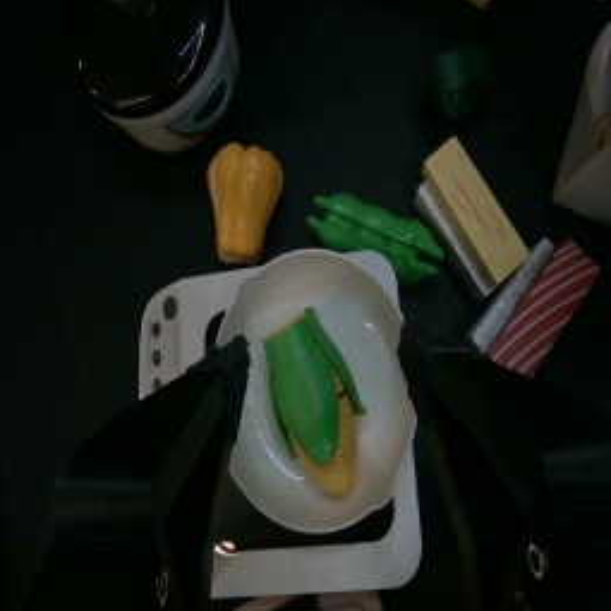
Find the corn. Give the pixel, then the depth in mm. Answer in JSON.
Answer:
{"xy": [315, 398], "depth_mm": 223}

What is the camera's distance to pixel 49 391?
0.304 m

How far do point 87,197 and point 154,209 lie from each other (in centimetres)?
6.5

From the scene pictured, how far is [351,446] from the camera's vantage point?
22.6 cm

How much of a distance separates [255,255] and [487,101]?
0.641 feet

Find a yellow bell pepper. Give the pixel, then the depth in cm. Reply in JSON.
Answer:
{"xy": [243, 197], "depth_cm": 25.9}

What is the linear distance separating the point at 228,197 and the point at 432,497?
20.7 cm

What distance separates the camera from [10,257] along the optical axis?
0.327m

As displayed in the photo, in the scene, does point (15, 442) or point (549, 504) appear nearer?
point (549, 504)

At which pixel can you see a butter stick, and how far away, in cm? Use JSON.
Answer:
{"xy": [475, 207], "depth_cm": 24.0}

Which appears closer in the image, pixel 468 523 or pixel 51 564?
pixel 51 564

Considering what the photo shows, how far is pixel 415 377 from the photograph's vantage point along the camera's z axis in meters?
0.131

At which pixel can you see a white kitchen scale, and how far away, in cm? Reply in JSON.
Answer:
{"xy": [391, 559], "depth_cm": 23.6}

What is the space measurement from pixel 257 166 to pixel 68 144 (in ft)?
0.653

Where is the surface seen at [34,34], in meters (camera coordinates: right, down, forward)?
(-0.260, -0.195, 0.357)

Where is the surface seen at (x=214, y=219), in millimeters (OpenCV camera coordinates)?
(-73, -52, 301)

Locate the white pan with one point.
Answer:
(269, 327)

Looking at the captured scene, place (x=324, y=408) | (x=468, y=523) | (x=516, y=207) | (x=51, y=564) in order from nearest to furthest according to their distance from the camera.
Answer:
1. (x=51, y=564)
2. (x=468, y=523)
3. (x=324, y=408)
4. (x=516, y=207)

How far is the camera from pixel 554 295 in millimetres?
236

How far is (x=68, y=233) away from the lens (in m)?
0.321

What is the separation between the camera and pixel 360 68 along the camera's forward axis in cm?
29.9

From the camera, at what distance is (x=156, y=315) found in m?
0.276
